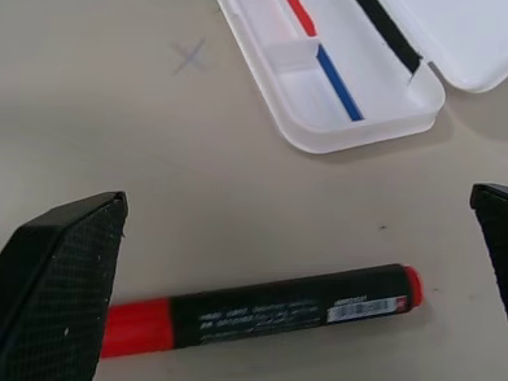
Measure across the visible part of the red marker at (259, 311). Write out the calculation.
Physical size ~ 1.7 cm
Opposite edges: (256, 284), (263, 334)
Apparent size = sqrt((263 - 256)**2 + (334 - 284)**2) = 50 px
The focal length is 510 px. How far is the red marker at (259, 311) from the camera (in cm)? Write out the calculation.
Distance = focal length * physical size / apparent size = 510 * 1.7 / 50 = 17.3 cm
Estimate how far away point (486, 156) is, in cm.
26.9
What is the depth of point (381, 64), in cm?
28.2
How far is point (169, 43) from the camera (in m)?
0.27
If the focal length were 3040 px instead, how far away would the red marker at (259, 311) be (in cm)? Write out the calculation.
Distance = focal length * physical size / apparent size = 3040 * 1.7 / 50 = 103.4 cm
